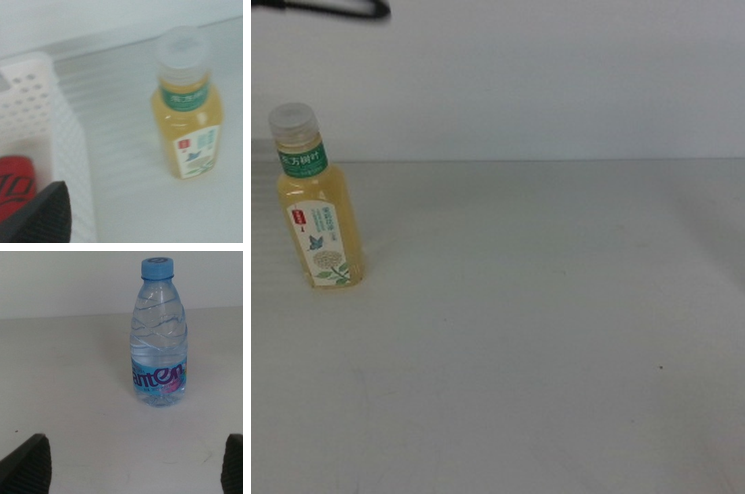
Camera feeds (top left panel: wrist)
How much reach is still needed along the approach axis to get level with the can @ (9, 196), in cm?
I'd say 17.7 centimeters.

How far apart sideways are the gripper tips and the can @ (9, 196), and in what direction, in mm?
161 millimeters to the left.

